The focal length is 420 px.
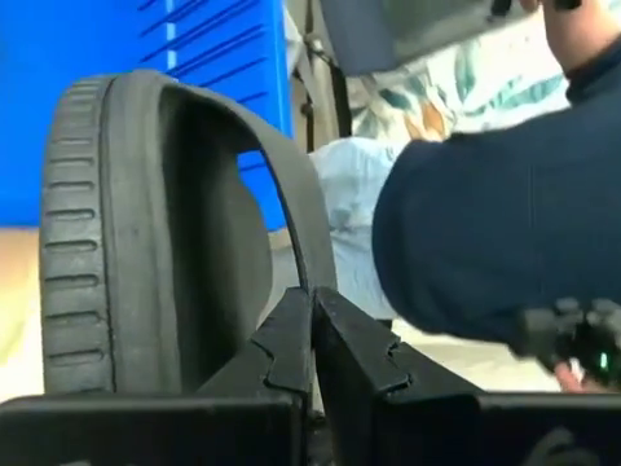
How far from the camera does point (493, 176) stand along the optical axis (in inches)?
26.28

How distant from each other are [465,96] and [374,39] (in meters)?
0.620

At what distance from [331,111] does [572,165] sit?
2.167m

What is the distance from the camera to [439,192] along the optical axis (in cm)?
73.4

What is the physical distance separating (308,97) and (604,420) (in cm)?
262.0

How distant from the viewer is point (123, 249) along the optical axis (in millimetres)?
95

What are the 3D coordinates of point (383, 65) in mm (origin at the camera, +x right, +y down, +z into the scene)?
(329, -761, 1935)

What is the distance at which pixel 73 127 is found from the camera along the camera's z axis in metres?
0.104

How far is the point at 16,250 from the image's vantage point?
1.187 feet

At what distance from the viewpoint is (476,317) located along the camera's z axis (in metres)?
0.691

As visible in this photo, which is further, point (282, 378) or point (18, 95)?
point (18, 95)

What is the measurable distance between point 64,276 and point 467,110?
2.375 metres

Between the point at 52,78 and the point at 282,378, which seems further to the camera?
the point at 52,78

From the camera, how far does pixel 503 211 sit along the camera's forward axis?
0.650m

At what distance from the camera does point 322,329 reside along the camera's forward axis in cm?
8.9

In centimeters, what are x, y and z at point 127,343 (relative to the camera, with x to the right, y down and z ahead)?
(-4.0, 2.4, 8.9)

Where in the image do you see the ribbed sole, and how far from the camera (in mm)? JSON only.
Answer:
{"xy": [71, 233], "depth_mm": 92}

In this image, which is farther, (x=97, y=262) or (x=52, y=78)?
(x=52, y=78)
